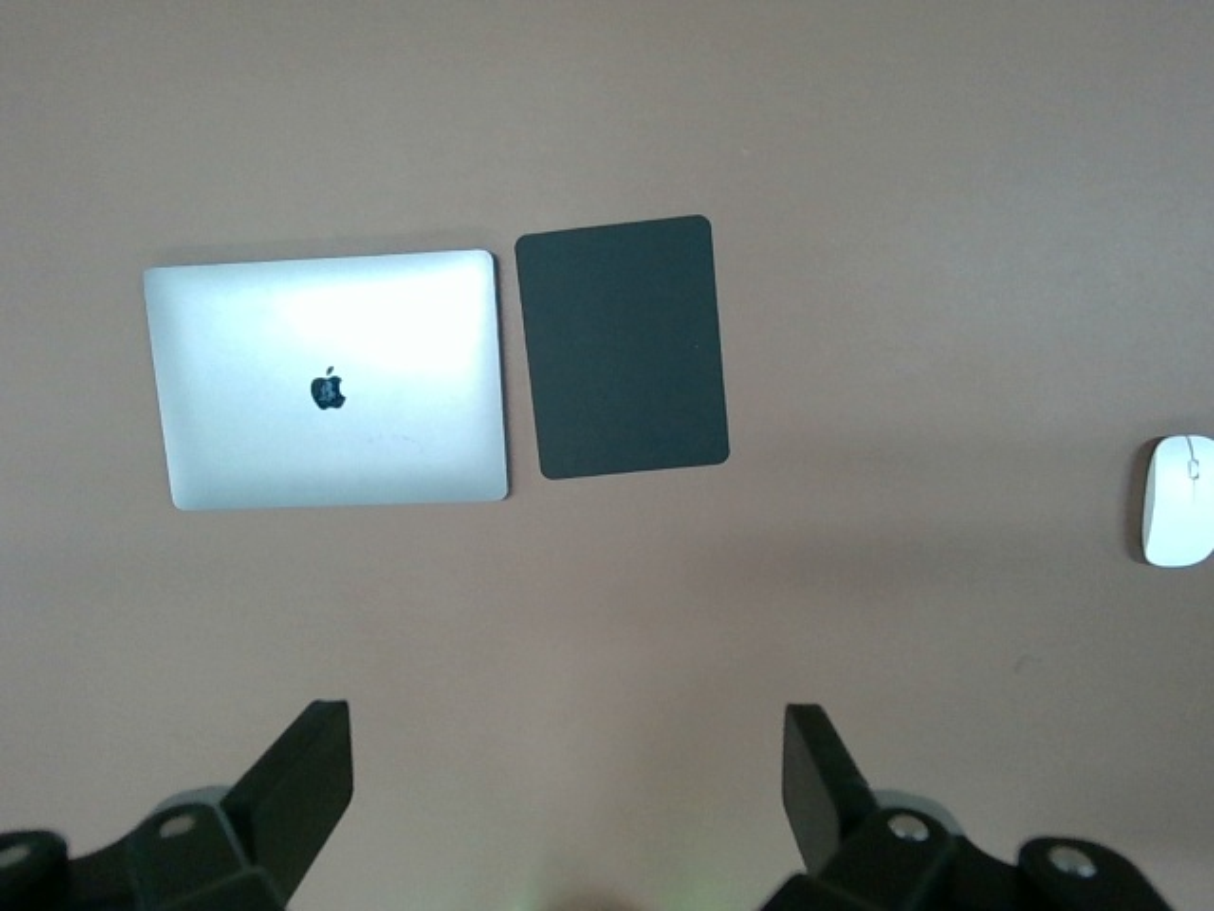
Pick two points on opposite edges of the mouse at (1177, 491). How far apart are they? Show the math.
Real span ~ 11.3 cm
Opposite edges: (1177, 435), (1177, 566)
Span in pixels = 566 - 435 = 131 px
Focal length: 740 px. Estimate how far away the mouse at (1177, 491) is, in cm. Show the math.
Distance from the camera = focal length * real span / span in pixels = 740 * 11.3 / 131 = 63.8 cm
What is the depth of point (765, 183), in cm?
60.1
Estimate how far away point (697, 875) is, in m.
0.696
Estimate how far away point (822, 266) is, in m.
0.610
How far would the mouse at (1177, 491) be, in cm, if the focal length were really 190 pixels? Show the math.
Distance from the camera = focal length * real span / span in pixels = 190 * 11.3 / 131 = 16.4 cm
